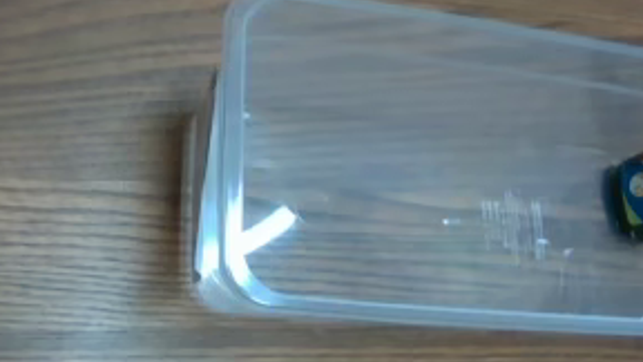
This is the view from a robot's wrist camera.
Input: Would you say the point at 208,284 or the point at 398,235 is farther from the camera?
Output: My answer is the point at 398,235.
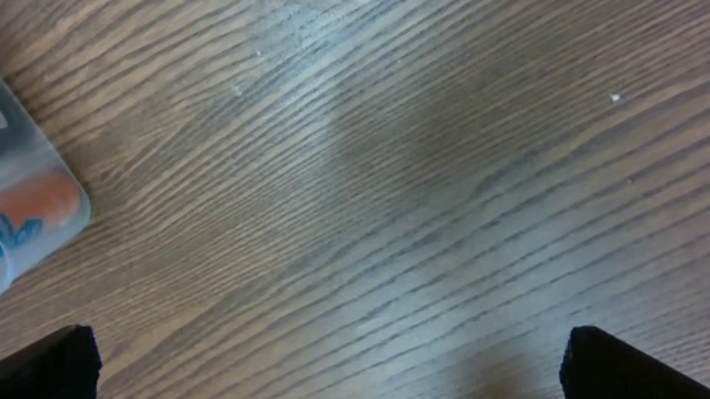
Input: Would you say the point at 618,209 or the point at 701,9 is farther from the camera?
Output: My answer is the point at 618,209.
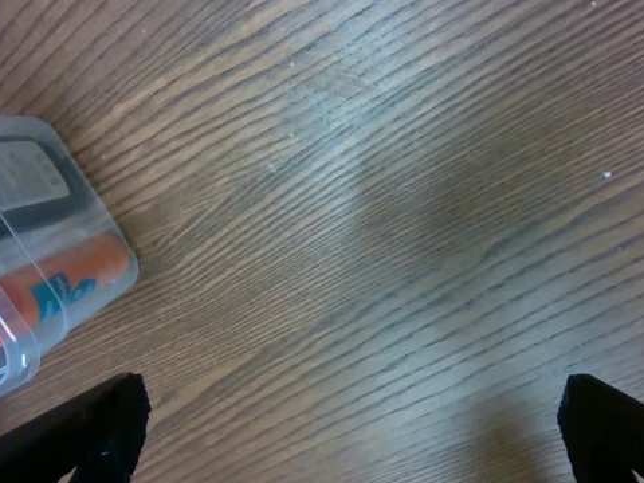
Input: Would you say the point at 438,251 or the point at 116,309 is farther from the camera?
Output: My answer is the point at 116,309.
